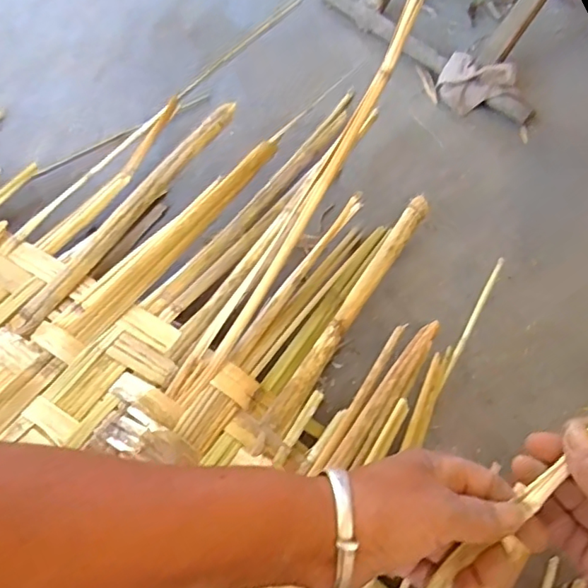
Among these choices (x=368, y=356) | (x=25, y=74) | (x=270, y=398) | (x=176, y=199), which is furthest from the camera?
(x=25, y=74)

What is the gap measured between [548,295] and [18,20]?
692 mm

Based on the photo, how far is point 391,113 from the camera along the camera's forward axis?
2.070 ft

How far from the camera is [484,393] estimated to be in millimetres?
480

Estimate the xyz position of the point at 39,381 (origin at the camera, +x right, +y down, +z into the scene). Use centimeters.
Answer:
(-19.4, 6.7, 42.1)

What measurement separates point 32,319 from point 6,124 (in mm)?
273

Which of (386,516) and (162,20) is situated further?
(162,20)

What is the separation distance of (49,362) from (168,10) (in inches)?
19.82

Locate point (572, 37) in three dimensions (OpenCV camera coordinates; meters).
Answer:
(0.367, -0.337, 0.727)

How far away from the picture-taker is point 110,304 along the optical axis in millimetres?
450

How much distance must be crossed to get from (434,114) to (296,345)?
347 millimetres

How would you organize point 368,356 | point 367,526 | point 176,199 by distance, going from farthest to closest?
point 176,199
point 368,356
point 367,526

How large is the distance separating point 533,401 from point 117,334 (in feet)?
1.164

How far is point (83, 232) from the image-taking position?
0.506 metres

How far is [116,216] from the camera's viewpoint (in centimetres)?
48.4

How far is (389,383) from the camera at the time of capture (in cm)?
44.4

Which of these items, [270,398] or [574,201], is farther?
[574,201]

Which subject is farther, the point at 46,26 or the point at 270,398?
the point at 46,26

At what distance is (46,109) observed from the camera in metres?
0.613

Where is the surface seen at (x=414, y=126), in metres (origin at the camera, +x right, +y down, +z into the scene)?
(0.136, -0.189, 0.624)

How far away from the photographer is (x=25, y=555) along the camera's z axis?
0.213 meters

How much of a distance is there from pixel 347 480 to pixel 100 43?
61.3 cm

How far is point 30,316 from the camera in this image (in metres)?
0.449
